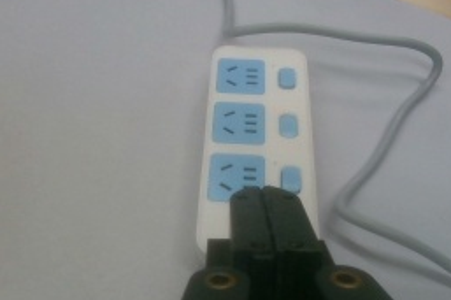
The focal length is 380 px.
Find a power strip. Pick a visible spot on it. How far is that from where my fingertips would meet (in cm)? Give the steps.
Where the fingertips would meet: at (257, 213), depth ≈ 11.2 cm
Power strip: at (257, 153), depth ≈ 24.2 cm
Forward = object depth − fingertip depth = 24.2 − 11.2 = 13.0 cm
Right of the fingertips ≈ 1.0 cm
Down from the fingertips ≈ -3.0 cm
Distance = √(forward² + right² + down²) = √(13.0² + 1.0² + (-3.0)²) = 13.4 cm
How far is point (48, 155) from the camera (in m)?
0.271
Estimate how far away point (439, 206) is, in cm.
26.2
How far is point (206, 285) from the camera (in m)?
0.072
